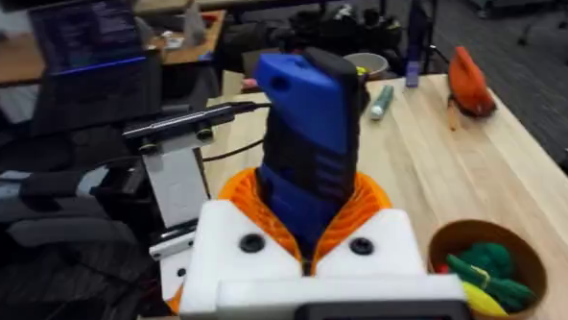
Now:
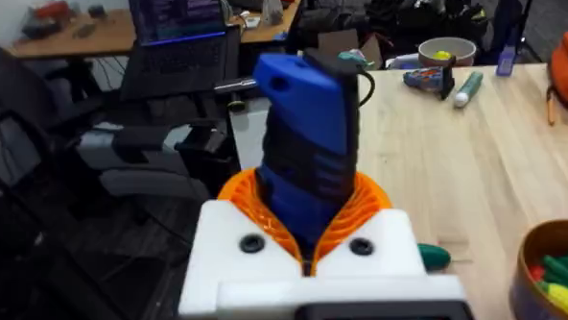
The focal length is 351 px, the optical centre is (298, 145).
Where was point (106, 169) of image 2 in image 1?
[15, 221]
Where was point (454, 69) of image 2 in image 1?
[368, 84]
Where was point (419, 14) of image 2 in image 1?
[340, 26]
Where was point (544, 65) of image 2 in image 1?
[444, 75]
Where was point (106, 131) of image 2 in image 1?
[10, 181]
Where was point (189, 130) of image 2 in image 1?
[105, 172]
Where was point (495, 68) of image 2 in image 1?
[404, 80]
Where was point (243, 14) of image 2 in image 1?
[165, 34]
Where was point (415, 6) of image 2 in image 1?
[337, 18]
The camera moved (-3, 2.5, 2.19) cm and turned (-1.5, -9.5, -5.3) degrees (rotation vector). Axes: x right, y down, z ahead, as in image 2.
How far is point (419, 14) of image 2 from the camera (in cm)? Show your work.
Same point in image 1: (340, 26)
Lens distortion: small
With the camera's turn undone = (340, 26) rotated by (1.5, 9.5, 5.3) degrees = (413, 18)
Disparity in x = 413 - 419 = -6 px, too small to triangulate
Depth by eye ≈ 257.1 cm
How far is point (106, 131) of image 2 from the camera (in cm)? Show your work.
Same point in image 1: (10, 181)
Lens distortion: small
With the camera's turn undone = (10, 181) rotated by (1.5, 9.5, 5.3) degrees = (95, 147)
Disparity in y = 147 - 131 = 16 px
Pixels from centre = 147 - 145 = 2 px
Depth = (focal length × move down - pixels from centre × move ahead) / disparity = (351 × 2.5 - 2 × 2.19) / 16 = (877.5 - 4.38) / 16 = 873.12 / 16 = 54.6 cm
